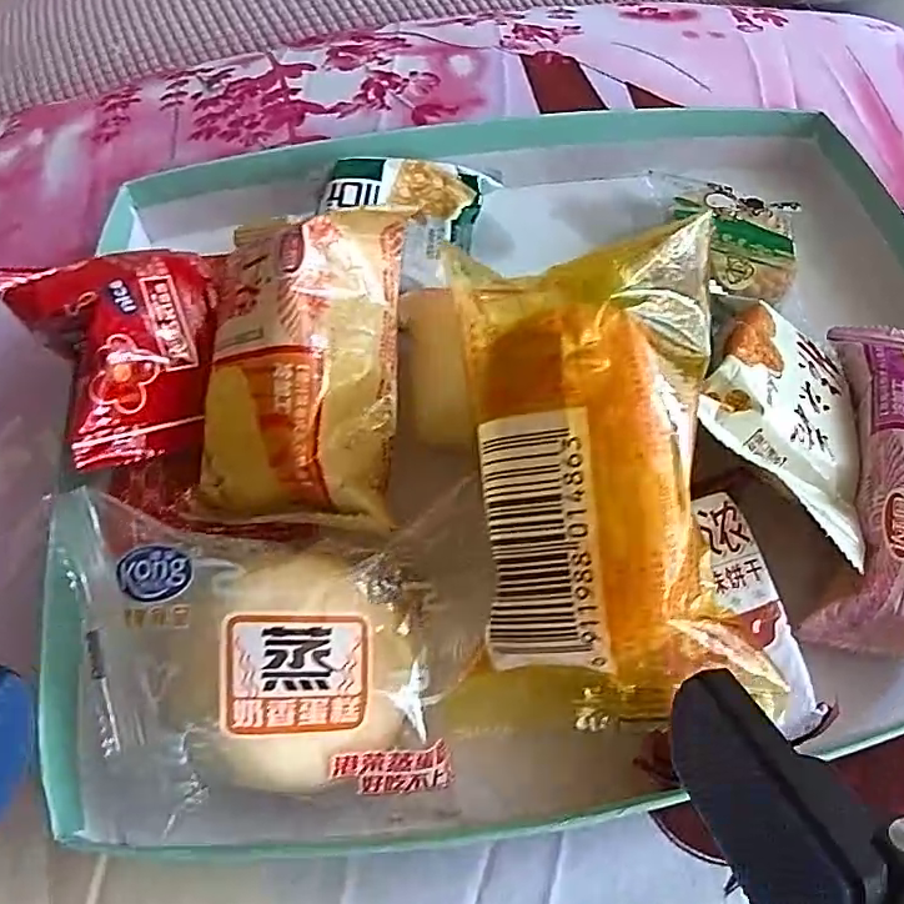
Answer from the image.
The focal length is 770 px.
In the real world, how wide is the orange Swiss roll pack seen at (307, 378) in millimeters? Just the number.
47
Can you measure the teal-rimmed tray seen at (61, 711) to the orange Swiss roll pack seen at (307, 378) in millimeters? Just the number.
104
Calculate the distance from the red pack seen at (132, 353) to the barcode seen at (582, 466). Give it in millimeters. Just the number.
119
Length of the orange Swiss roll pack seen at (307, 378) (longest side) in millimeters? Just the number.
78
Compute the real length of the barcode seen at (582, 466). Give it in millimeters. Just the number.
48
